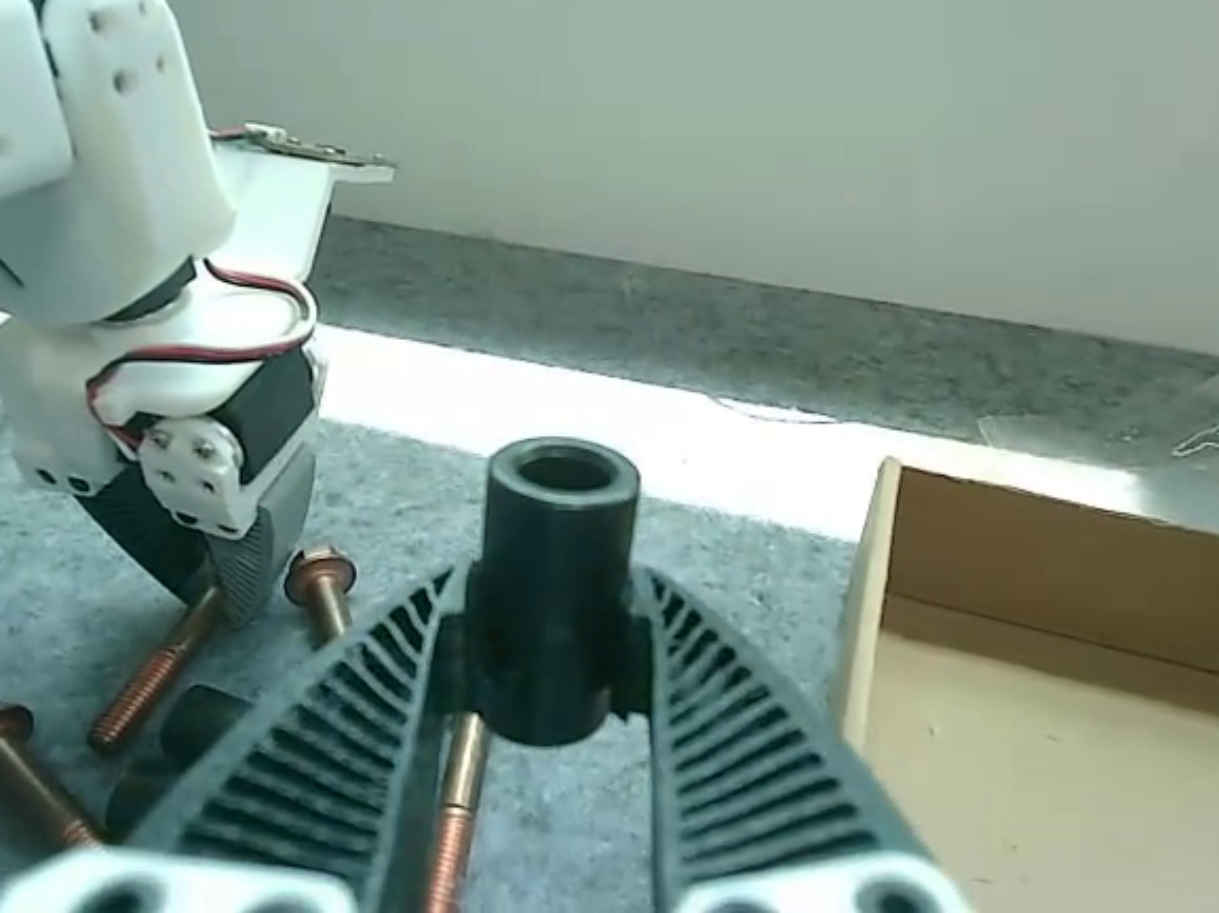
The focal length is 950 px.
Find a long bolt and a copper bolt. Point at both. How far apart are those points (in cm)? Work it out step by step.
Long bolt: pixel (469, 753), depth ~ 23.4 cm
Copper bolt: pixel (140, 696), depth ~ 24.6 cm
Offset in the image plane ~ 8.7 cm
Depth offset = 24.6 - 23.4 = 1.2 cm
Distance = sqrt(offset in the image plane**2 + depth offset**2) = sqrt(8.7**2 + 1.2**2) = 8.8 cm
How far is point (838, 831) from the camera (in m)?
0.081
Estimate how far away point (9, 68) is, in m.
0.157
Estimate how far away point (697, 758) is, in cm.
9.1
